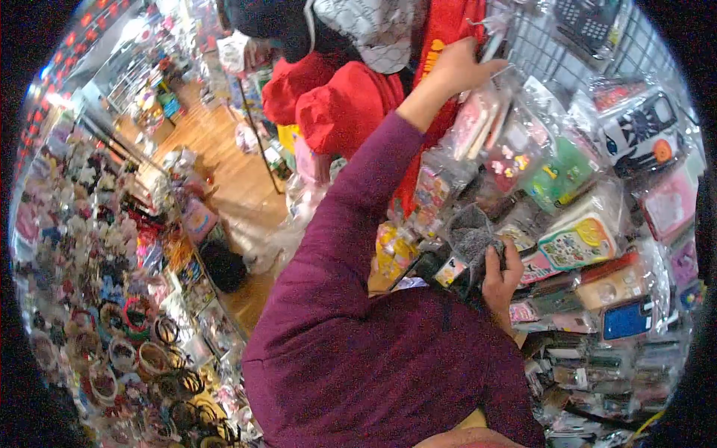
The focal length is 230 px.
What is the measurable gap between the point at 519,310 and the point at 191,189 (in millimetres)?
2701

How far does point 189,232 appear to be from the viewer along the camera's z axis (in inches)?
58.02

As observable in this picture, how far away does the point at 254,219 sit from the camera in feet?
6.528

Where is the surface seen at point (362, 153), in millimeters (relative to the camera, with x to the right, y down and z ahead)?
(0, -94, 282)

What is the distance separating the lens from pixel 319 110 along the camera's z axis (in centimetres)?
46.4

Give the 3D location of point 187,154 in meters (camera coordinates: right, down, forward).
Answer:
(-2.027, -0.853, 2.001)

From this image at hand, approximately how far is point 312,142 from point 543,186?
50.3 centimetres

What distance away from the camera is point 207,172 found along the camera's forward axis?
2168mm

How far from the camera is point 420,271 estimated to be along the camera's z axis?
42.06 inches

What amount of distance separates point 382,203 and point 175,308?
177.3cm

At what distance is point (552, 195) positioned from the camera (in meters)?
0.289

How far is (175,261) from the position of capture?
129.5 cm

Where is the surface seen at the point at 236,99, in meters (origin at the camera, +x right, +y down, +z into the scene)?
(-0.827, -0.845, 1.177)

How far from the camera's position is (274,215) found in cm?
201.8

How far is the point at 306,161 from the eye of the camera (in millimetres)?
1026
